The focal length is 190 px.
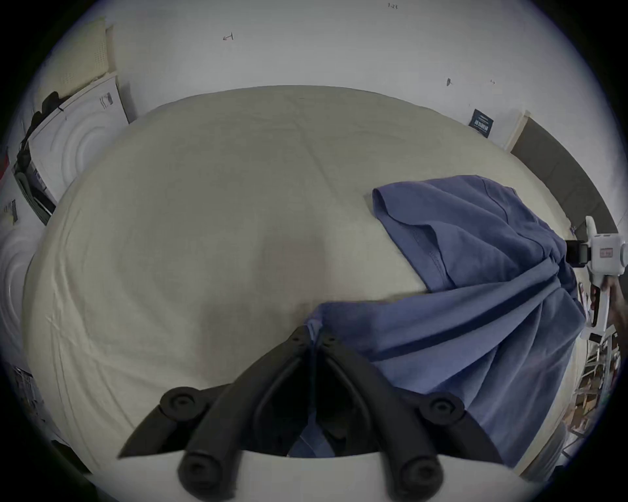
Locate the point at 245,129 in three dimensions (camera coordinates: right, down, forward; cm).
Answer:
(-10.3, -18.2, 22.5)

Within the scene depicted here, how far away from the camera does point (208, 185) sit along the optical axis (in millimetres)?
152

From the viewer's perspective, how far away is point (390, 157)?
19.9cm

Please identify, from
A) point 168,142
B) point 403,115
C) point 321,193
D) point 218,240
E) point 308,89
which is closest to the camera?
point 218,240

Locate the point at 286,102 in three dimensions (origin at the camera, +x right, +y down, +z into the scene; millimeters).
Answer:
(-63, -333, 323)

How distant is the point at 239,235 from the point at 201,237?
0.102 ft

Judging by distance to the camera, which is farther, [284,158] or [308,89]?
[308,89]

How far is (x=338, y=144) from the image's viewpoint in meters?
0.204

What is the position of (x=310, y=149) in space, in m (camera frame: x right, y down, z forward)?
(-0.004, -0.116, 0.191)

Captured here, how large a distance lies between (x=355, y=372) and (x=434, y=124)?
1.999 ft

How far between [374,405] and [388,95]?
97.4 centimetres

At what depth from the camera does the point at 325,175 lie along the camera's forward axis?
0.540 ft

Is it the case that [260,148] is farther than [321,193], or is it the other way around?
[260,148]

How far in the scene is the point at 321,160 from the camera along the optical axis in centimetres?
17.8

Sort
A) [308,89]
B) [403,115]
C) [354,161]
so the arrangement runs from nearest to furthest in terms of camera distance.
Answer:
[354,161] < [403,115] < [308,89]

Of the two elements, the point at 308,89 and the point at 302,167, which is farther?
the point at 308,89

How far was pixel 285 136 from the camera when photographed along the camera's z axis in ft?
0.691

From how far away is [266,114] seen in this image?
0.266 metres

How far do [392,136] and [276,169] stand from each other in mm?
207

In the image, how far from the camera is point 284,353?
0.079 metres

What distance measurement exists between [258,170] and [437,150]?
29.7 cm

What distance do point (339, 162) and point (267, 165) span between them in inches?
2.93

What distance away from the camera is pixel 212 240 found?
0.122m
